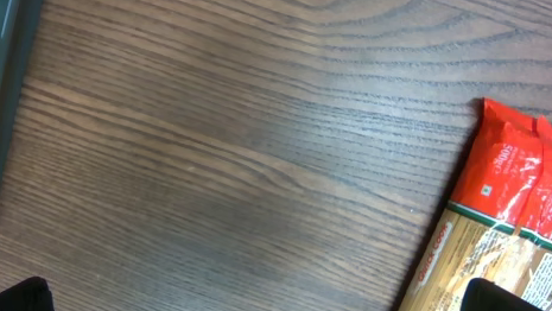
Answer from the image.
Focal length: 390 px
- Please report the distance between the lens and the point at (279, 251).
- About 0.260 meters.
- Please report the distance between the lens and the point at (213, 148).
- About 0.255 meters.
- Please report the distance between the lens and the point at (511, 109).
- About 0.249 meters.
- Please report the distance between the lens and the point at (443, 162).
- About 0.255 meters.
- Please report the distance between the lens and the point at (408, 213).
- About 0.257 meters.
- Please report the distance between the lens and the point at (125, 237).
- About 0.260 meters.
